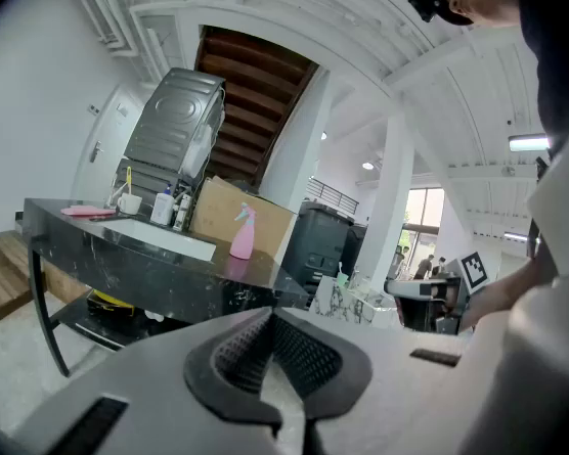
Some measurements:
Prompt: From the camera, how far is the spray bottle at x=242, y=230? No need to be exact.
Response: 58cm

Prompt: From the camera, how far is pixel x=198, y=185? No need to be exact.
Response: 131cm

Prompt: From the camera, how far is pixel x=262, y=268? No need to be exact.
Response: 54cm

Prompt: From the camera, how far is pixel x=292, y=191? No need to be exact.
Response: 115cm

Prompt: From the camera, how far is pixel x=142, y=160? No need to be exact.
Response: 78cm

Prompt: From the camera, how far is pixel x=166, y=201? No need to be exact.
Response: 61cm

